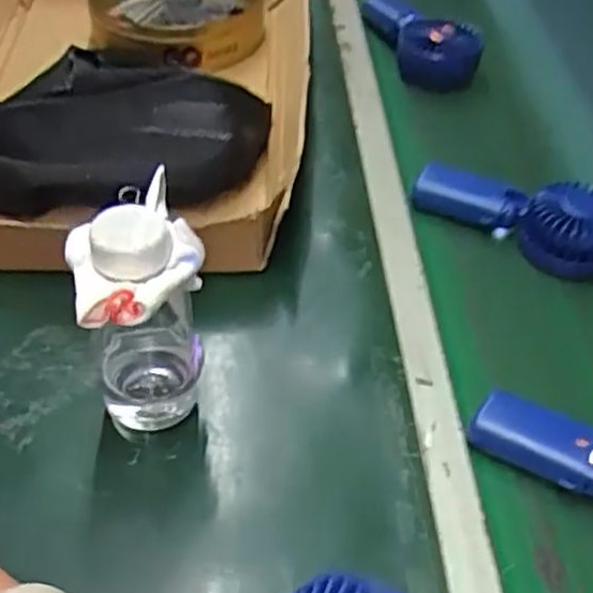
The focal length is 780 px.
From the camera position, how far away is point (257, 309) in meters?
0.60

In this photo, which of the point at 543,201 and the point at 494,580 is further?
the point at 543,201

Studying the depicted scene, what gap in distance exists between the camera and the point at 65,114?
25.66 inches

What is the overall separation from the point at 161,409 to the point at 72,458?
65mm

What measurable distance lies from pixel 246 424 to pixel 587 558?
0.773 feet

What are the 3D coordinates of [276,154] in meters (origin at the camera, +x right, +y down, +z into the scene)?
(-0.021, -0.132, 0.779)

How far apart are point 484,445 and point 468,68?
469 mm

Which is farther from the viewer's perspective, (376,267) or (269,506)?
(376,267)

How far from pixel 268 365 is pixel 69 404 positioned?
5.58 inches

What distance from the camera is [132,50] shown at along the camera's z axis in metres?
0.80

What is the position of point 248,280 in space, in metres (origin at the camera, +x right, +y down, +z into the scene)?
(-0.038, -0.011, 0.618)

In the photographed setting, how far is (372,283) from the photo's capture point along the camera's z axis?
24.50 inches

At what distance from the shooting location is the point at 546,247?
25.67 inches

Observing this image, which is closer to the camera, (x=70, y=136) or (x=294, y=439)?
(x=294, y=439)

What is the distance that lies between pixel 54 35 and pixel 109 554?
69.6 cm

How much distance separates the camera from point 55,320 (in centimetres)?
55.8

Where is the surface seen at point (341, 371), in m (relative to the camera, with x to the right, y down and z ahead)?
(0.031, 0.054, 0.548)

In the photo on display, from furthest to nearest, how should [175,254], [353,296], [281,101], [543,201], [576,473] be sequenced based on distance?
[281,101]
[543,201]
[353,296]
[576,473]
[175,254]

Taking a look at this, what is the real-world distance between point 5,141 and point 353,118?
1.054 feet

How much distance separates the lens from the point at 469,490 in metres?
0.49

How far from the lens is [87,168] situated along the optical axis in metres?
0.62

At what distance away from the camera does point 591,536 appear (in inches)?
19.16

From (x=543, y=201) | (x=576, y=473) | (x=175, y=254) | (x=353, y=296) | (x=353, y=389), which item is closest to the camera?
(x=175, y=254)
